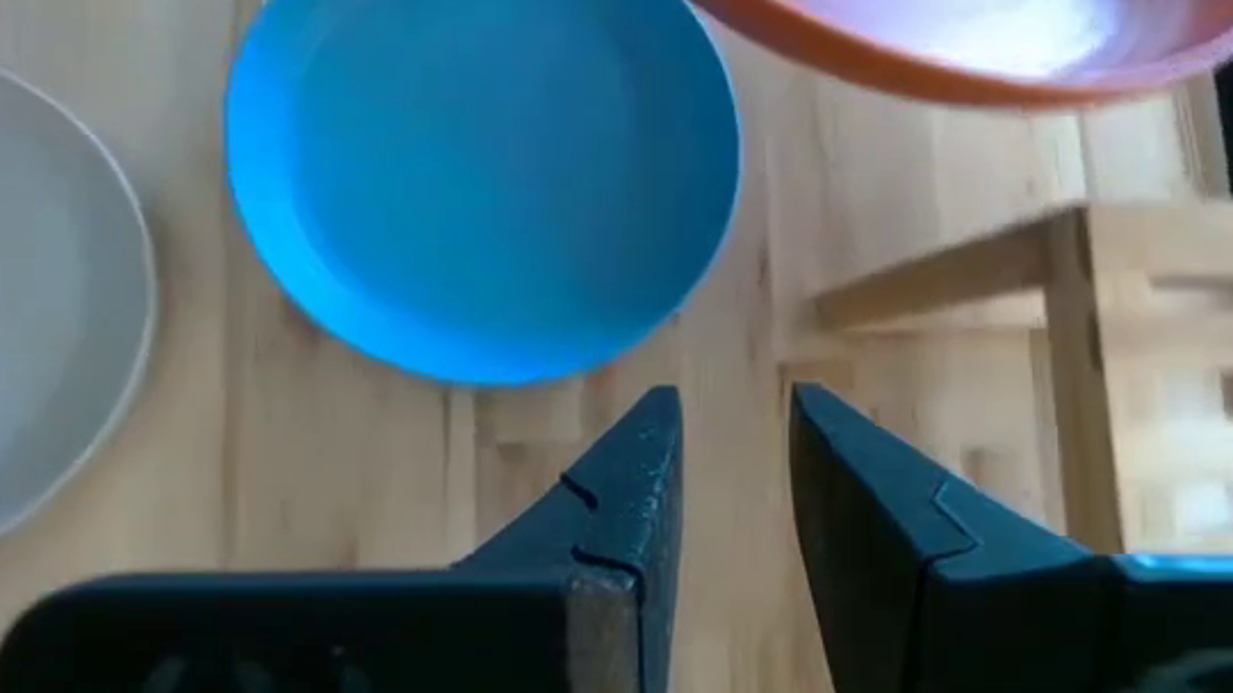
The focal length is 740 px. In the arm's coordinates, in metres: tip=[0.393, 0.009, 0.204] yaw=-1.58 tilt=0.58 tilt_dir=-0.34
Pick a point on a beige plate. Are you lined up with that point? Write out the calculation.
Beige plate: at (42, 265)
Where the gripper would land: (590, 426)
Gap right in the image: about -0.208 m
Gap up in the image: about 0.058 m
Image right, in the arm's axes = (cos(yaw), sin(yaw)) = (cos(-1.58), sin(-1.58)) = (-0.009, -1.000)
Image up, in the arm's axes = (-sin(yaw), cos(yaw)) = (1.000, -0.009)
Move = gap right * image right + gap up * image up = -0.208 * (-0.009, -1.000) + 0.058 * (1.000, -0.009) = (0.060, 0.207) m
Target = tip + move = (0.393, 0.009) + (0.060, 0.207) = (0.453, 0.216) m
Length of the move = sqrt(0.060^2 + 0.207^2) = 0.216 m
Lined up (within 0.02 m)? 0.216 >= 0.02, so no
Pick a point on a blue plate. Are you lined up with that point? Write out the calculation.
Blue plate: at (482, 115)
Where the gripper would land: (590, 426)
Gap right in the image: about -0.050 m
Gap up in the image: about 0.132 m
Image right, in the arm's axes = (cos(yaw), sin(yaw)) = (cos(-1.58), sin(-1.58)) = (-0.009, -1.000)
Image up, in the arm's axes = (-sin(yaw), cos(yaw)) = (1.000, -0.009)
Move = gap right * image right + gap up * image up = -0.050 * (-0.009, -1.000) + 0.132 * (1.000, -0.009) = (0.132, 0.049) m
Target = tip + move = (0.393, 0.009) + (0.132, 0.049) = (0.525, 0.058) m
Length of the move = sqrt(0.132^2 + 0.049^2) = 0.141 m
Lined up (within 0.02 m)? 0.141 >= 0.02, so no
